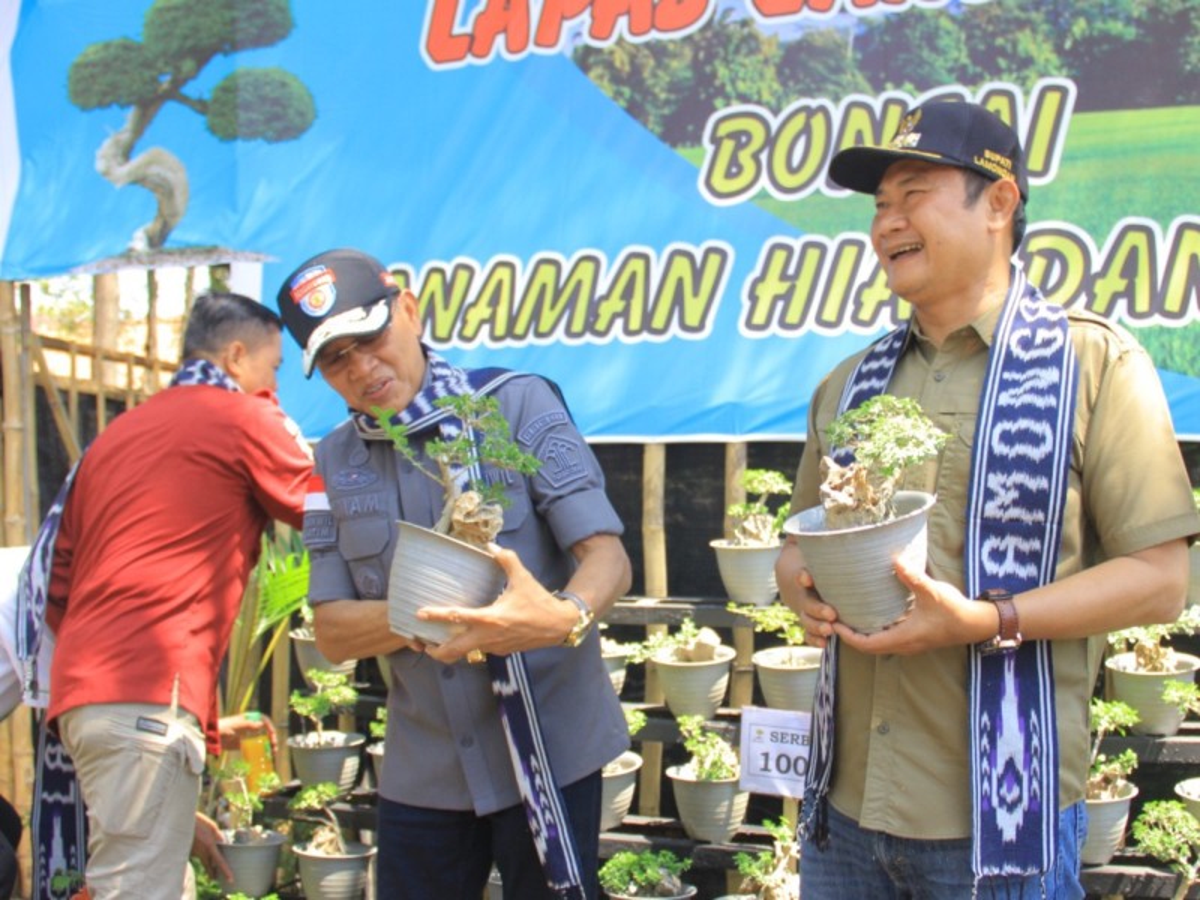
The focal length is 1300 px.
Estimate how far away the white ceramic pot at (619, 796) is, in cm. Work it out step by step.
Endpoints: (627, 750), (605, 831)
True size ≈ 24.7 cm
Size in pixels = √((627 - 605)² + (831 - 750)²) = 84 px
Distance from the camera = focal length × true size / size in pixels = 1300 × 24.7 / 84 = 382.3 cm
